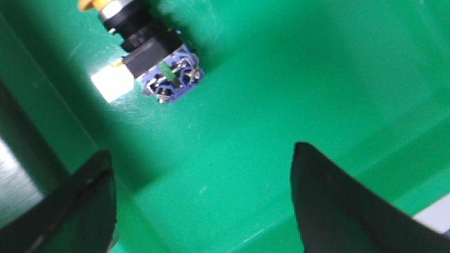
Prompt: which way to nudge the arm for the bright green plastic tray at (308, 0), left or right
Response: In the photo, the bright green plastic tray at (308, 0) is found to the right of the gripper.

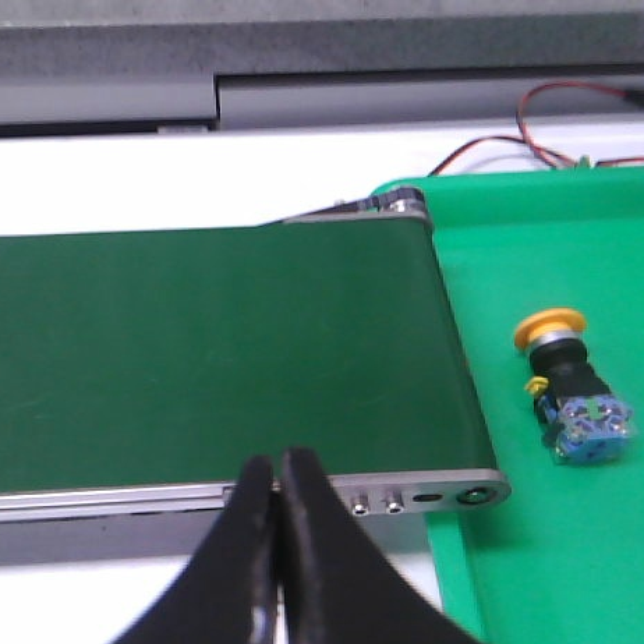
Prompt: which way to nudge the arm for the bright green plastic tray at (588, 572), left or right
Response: In the photo, the bright green plastic tray at (588, 572) is found to the right of the gripper.

